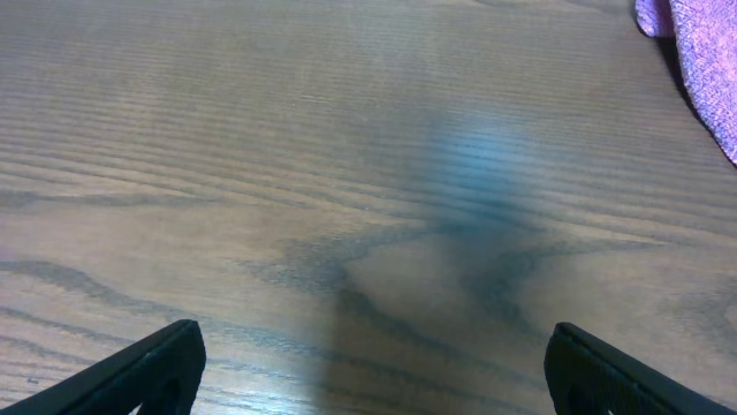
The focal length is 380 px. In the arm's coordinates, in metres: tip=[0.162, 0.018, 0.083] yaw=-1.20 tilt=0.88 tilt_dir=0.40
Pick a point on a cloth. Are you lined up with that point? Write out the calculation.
Cloth: pixel (704, 58)
Where the gripper would land if it went straight down: (373, 357)
Error right in the picture ≈ 0.218 m
Error up in the picture ≈ 0.187 m
Picture right, in the arm's axes = (cos(yaw), sin(yaw)) = (cos(-1.20), sin(-1.20)) = (0.362, -0.932)
Picture up, in the arm's axes = (-sin(yaw), cos(yaw)) = (0.932, 0.362)
Move = error right × picture right + error up × picture up = 0.218 × (0.362, -0.932) + 0.187 × (0.932, 0.362) = (0.253, -0.135) m
Goal = tip + move = (0.162, 0.018) + (0.253, -0.135) = (0.415, -0.117) m
Length of the move = √(0.253² + (-0.135)²) = 0.287 m
Lined up (within 0.02 m)? 0.287 ≥ 0.02, so no
